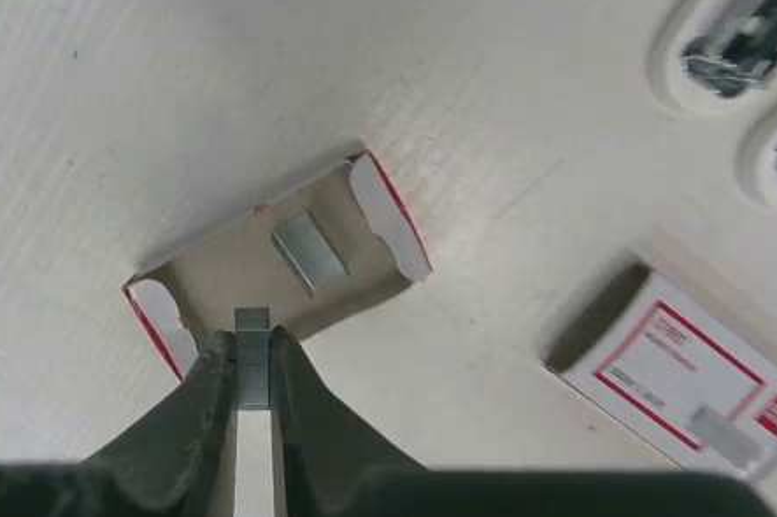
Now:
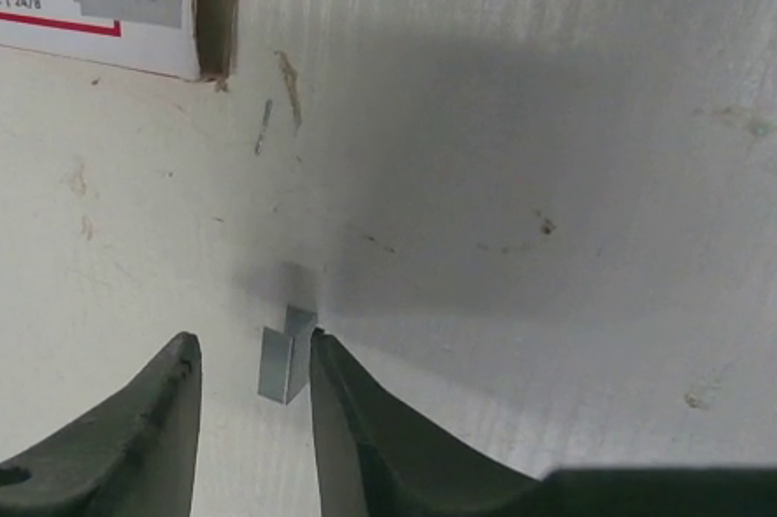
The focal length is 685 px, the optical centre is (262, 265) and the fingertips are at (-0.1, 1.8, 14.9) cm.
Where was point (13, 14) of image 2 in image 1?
[630, 397]
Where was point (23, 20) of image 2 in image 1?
[635, 404]
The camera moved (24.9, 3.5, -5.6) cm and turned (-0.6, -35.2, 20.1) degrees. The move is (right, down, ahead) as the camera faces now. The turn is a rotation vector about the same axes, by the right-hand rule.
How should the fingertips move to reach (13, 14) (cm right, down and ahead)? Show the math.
In image 1: (630, 397)
Lens distortion: small
Without the rotation = (630, 397) rotated by (0.6, 35.2, -20.1) degrees = (1687, 123)
Parallax in x = 1687 - 13 = 1674 px
Pixels from centre = 1687 - 262 = 1425 px
Depth = (focal length × move right - pixels from centre × move ahead) / parallax = (685 × 24.9 - 1425 × (-5.6)) / 1674 = (17056.5 - (-7980)) / 1674 = 25036.5 / 1674 = 15.0 cm
Right of the camera = (x - centre x) × depth / focal length = (13 - 262) × 15.0 / 685 = -5.5 cm
Down from the camera = (y - centre y) × depth / focal length = (14 - 265) × 15.0 / 685 = -5.5 cm
From the fingertips = (right, down, depth) - fingertips = (-5.5, -5.5, 15.0) - (-0.1, 1.8, 14.9) = (-5.4, -7.3, 0.1) cm
Would the fingertips close on that exact spot? no
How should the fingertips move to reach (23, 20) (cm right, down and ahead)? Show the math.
In image 1: (635, 404)
Lens distortion: small
Without the rotation = (635, 404) rotated by (0.6, 35.2, -20.1) degrees = (1714, 131)
Parallax in x = 1714 - 23 = 1691 px
Pixels from centre = 1714 - 262 = 1452 px
Depth = (focal length × move right - pixels from centre × move ahead) / parallax = (685 × 24.9 - 1452 × (-5.6)) / 1691 = (17056.5 - (-8131.2)) / 1691 = 25187.7 / 1691 = 14.9 cm
Right of the camera = (x - centre x) × depth / focal length = (23 - 262) × 14.9 / 685 = -5.2 cm
Down from the camera = (y - centre y) × depth / focal length = (20 - 265) × 14.9 / 685 = -5.3 cm
From the fingertips = (right, down, depth) - fingertips = (-5.2, -5.3, 14.9) - (-0.1, 1.8, 14.9) = (-5.1, -7.1, 0.0) cm
Would the fingertips close on that exact spot? no
